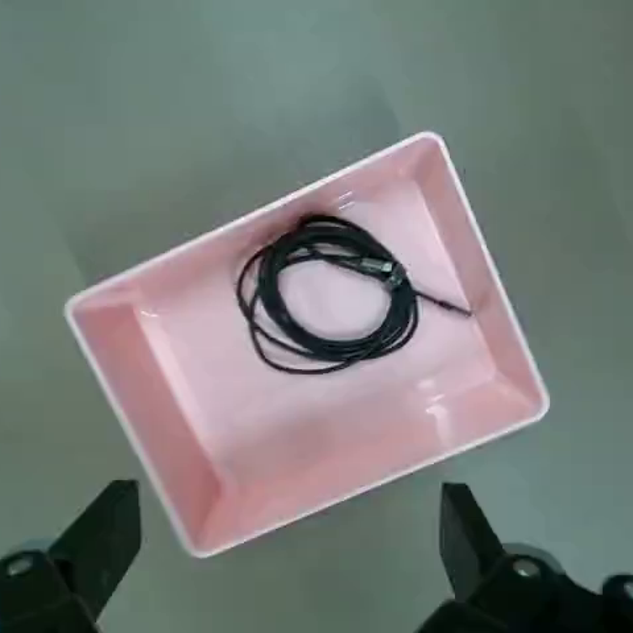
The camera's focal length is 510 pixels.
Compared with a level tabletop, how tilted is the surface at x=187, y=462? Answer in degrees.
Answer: 85
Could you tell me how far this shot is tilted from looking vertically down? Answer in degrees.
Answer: 8
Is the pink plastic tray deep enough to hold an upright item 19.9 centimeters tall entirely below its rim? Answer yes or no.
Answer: No.
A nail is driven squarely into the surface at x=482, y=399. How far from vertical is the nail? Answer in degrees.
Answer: 86
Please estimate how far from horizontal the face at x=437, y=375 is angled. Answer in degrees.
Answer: 0
